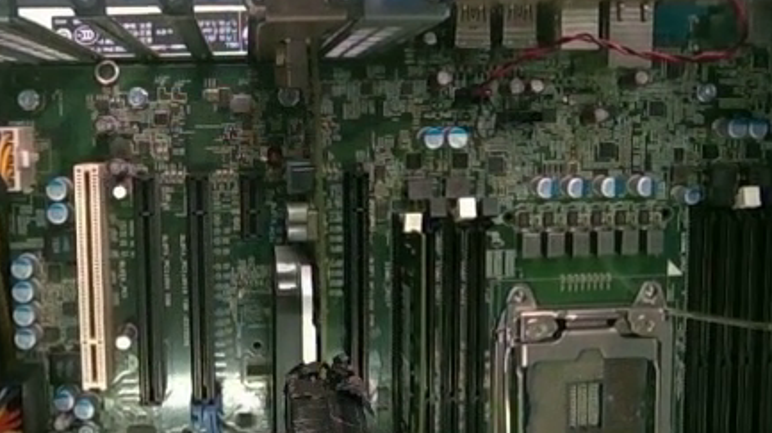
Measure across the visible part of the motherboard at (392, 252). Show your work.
Physical size ≈ 27.4 cm
Endpoints: (11, 252), (689, 252)
Size in the image = 689 - 11 = 678 px
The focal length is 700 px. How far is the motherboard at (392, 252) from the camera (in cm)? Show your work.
Depth = focal length · physical size / size in the image = 700 · 27.4 / 678 = 28.3 cm
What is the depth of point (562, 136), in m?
0.282
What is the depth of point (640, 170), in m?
0.285
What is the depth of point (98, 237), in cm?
26.3
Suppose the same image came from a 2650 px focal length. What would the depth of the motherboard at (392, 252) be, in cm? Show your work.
Depth = focal length · physical size / size in the image = 2650 · 27.4 / 678 = 107.1 cm
